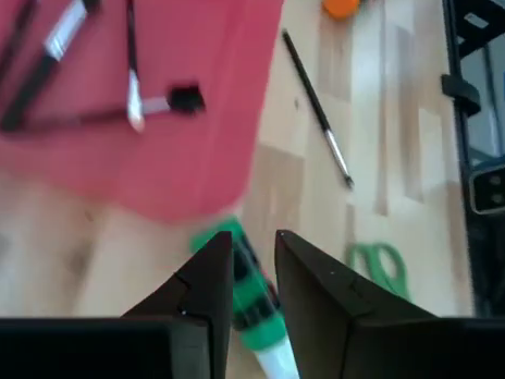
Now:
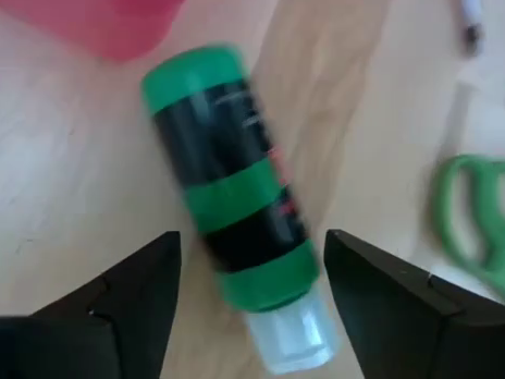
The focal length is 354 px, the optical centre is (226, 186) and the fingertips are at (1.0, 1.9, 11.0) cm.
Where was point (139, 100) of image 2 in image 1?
[188, 244]
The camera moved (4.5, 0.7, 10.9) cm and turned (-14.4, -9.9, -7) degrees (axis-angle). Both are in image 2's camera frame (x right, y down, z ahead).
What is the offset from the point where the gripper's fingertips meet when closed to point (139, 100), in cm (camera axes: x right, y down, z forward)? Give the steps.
In image 1: (188, 244)
Lens distortion: small
With the camera's turn undone = (188, 244) rotated by (14.4, 9.9, 7) degrees = (248, 153)
Disparity in x = 248 - 139 = 109 px
Pixels from centre = 248 - 226 = 22 px
Depth = (focal length * move right - pixels from centre * move ahead) / disparity = (354 * 4.5 - 22 * 10.9) / 109 = (1593 - 239.8) / 109 = 1353.2 / 109 = 12.4 cm
Right of the camera = (x - centre x) * depth / focal length = (139 - 226) * 12.4 / 354 = -3.0 cm
Down from the camera = (y - centre y) * depth / focal length = (100 - 186) * 12.4 / 354 = -3.0 cm
From the fingertips = (right, down, depth) - fingertips = (-3.0, -3.0, 12.4) - (1.0, 1.9, 11.0) = (-4.0, -4.9, 1.4) cm
Would closing now pinch that exact spot? no
